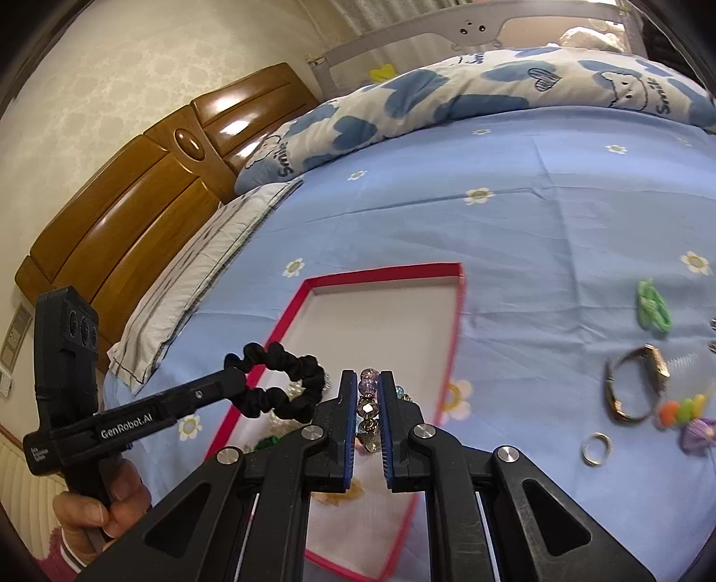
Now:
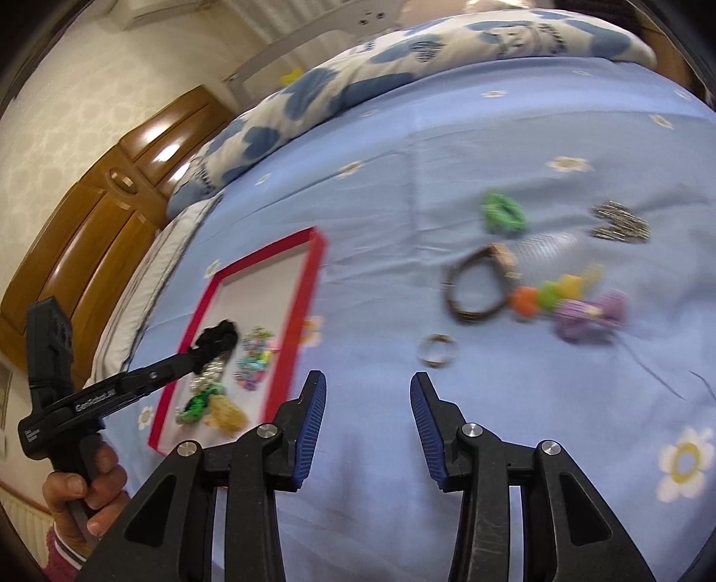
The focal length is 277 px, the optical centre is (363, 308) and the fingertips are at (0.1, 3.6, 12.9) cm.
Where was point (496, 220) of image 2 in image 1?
[653, 319]
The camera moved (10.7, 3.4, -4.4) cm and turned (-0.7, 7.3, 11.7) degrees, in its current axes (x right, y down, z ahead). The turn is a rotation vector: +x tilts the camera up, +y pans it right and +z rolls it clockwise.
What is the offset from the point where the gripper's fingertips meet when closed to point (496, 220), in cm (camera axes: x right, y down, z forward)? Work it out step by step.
In image 1: (653, 319)
Lens distortion: too large to triangulate
Estimated depth ~ 21.0 cm
Right of the camera ~ 11.4 cm
Down from the camera ~ -7.5 cm
From the fingertips = (right, down, depth) - fingertips = (11.4, -7.5, 21.0) - (0.1, 3.6, 12.9) = (11.3, -11.1, 8.1) cm
Would closing now pinch that exact spot? no
